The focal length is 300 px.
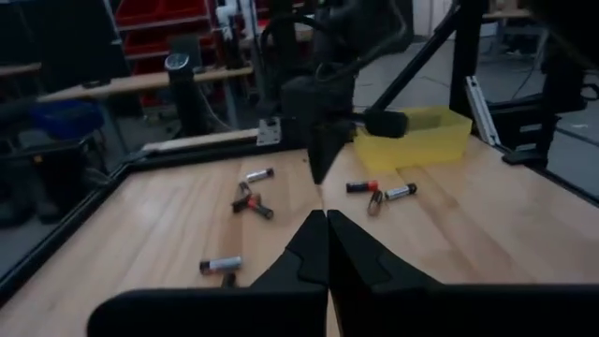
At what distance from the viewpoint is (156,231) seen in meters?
0.446

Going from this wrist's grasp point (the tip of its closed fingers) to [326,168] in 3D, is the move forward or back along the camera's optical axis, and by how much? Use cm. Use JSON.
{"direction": "forward", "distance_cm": 27.7}

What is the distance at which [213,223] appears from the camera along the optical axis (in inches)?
17.64

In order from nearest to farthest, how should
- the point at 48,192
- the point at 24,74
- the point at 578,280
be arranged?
the point at 578,280 → the point at 48,192 → the point at 24,74

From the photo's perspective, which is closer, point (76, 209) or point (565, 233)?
point (565, 233)

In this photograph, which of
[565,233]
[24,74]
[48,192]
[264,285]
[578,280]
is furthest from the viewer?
[24,74]

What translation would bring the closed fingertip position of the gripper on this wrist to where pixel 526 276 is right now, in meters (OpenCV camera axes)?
(0.212, 0.085, 0.187)

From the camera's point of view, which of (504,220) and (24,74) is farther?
(24,74)

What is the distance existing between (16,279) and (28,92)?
419.7cm

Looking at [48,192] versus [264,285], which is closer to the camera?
[264,285]

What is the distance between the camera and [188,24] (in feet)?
11.337

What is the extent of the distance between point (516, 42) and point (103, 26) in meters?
5.423

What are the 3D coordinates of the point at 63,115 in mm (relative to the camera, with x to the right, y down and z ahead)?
(-2301, -537, 2893)

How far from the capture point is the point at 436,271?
0.317 m

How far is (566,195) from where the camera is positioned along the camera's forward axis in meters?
0.404

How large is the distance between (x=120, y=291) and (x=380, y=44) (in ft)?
1.266

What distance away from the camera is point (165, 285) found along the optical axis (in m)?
0.346

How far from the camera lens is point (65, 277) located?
0.378 meters

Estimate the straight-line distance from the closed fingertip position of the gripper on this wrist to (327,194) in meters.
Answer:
0.372

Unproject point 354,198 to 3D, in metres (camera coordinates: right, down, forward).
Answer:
(0.080, 0.042, 0.460)

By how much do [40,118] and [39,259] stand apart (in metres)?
3.411

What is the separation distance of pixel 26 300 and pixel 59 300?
1.61 inches

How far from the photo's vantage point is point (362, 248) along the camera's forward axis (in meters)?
0.074

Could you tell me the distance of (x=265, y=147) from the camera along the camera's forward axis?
659 millimetres

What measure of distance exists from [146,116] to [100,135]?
60.7 centimetres

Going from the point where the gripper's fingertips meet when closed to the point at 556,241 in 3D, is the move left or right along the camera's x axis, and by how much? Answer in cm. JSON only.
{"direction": "right", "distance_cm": 27.3}

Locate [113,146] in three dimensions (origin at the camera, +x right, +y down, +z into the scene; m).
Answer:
(-2.032, -0.268, 3.254)
